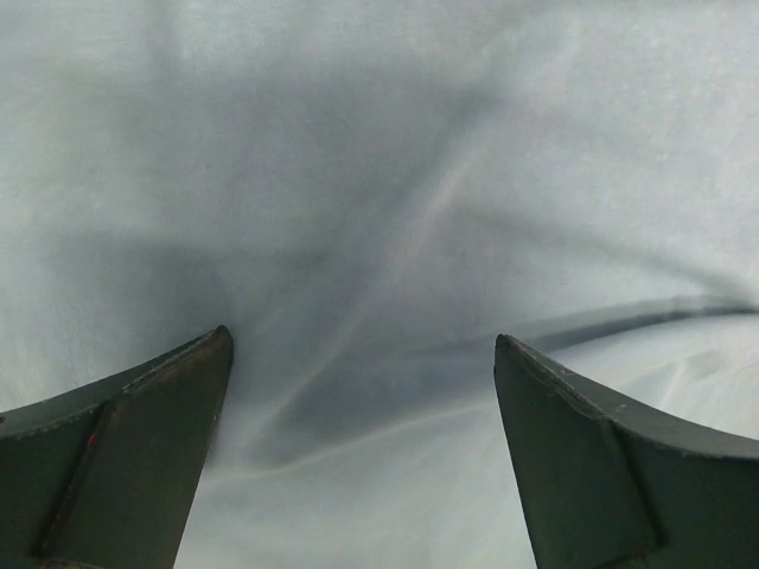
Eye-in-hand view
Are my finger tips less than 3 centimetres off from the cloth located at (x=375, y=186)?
Nope
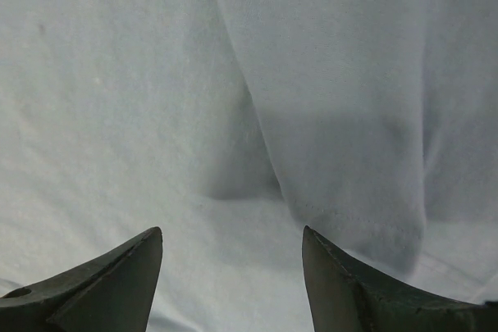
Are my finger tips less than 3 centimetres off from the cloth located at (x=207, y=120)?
Nope
